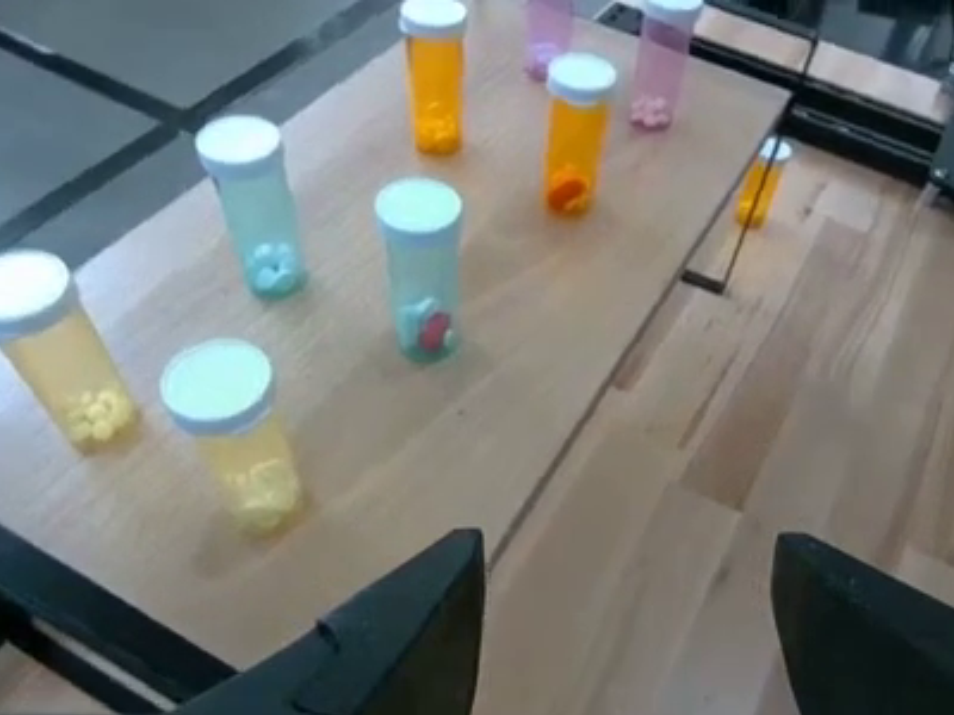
Suppose the white cap at (215,382) leans over sideways onto the yellow medicine bottle at (20,296). Which side of the white cap at (215,382) should be propped, left or right, camera's view?
Answer:
left
From the camera's view, is it untrue that the yellow medicine bottle at (20,296) is not to the left of the pink bottle at (659,94)?
Answer:
yes
Listing the white cap at (215,382) and the pink bottle at (659,94) by position from left to right, someone accidentally reversed the order. Which ended up first, the pink bottle at (659,94) or the white cap at (215,382)?
Answer:
the pink bottle
Reading the photo as a north-up map, which of the pink bottle at (659,94) or the white cap at (215,382) would you reach first when walking in from its northern edge?
Answer:
the pink bottle
Does the white cap at (215,382) fail to be farther from the camera than the pink bottle at (659,94)?
Answer:
yes
